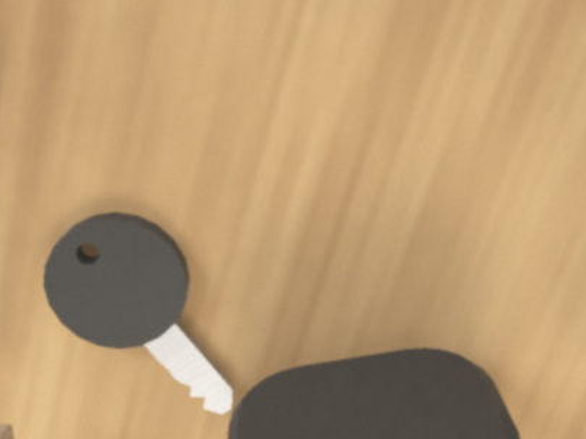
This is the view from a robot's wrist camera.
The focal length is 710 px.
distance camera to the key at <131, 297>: 4.9 in
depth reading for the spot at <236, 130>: 4.6 in
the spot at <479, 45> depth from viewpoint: 4.4 in
